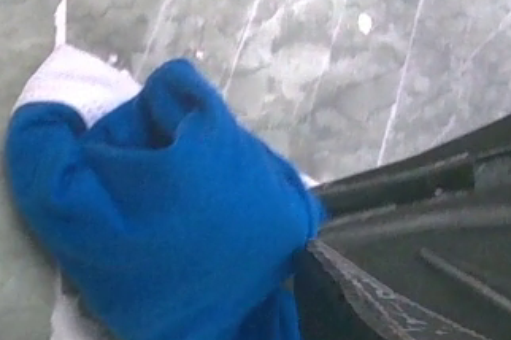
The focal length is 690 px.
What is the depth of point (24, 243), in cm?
16.1
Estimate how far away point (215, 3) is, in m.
0.193
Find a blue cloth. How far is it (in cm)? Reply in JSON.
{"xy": [172, 212], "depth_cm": 14.2}
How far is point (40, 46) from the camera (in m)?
0.161
